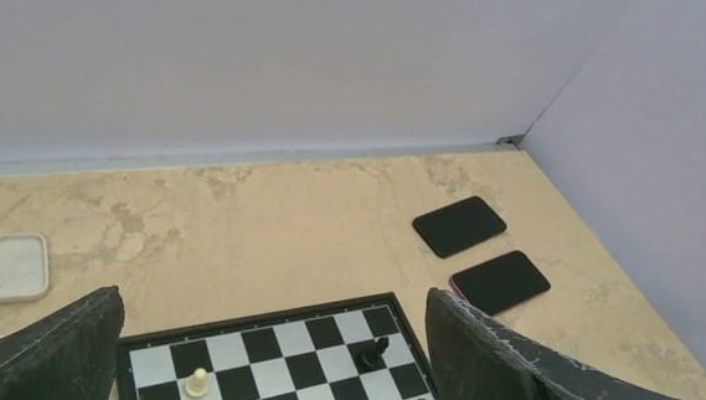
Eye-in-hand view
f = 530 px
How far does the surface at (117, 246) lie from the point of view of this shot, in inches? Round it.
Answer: 22 inches
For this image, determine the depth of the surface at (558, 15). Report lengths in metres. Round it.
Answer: 0.80 metres
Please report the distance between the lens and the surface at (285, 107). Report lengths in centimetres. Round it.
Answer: 71 centimetres
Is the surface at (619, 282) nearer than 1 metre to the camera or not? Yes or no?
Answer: Yes
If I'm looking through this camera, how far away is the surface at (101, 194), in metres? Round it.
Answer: 0.59 metres
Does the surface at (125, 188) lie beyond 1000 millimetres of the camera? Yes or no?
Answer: No
